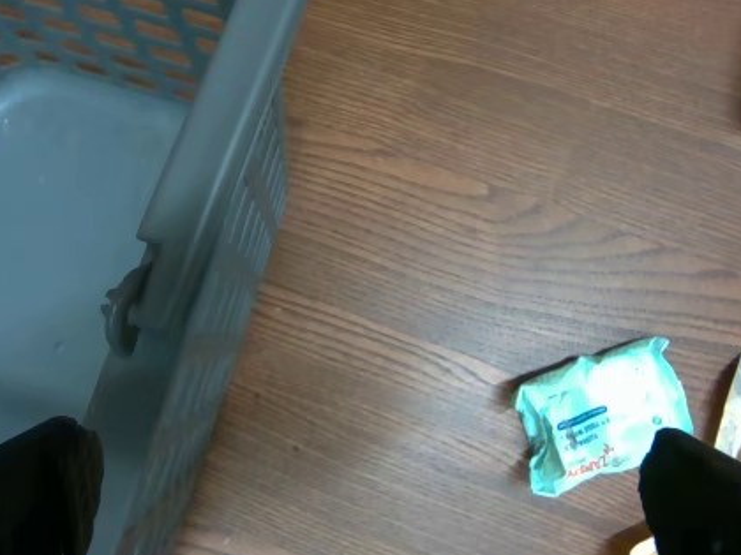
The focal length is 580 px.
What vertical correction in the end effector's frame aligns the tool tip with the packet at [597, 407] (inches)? Down by 7.0 inches.
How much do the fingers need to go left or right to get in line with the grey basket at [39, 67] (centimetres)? Left by 22.7 centimetres.
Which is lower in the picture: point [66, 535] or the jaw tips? Point [66, 535].
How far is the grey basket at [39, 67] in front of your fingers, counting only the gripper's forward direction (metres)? ~0.342 metres.
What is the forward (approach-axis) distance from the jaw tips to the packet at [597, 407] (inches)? ~8.4 inches.
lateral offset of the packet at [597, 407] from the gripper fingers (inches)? Right by 5.9 inches.
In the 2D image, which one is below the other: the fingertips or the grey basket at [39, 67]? The fingertips.
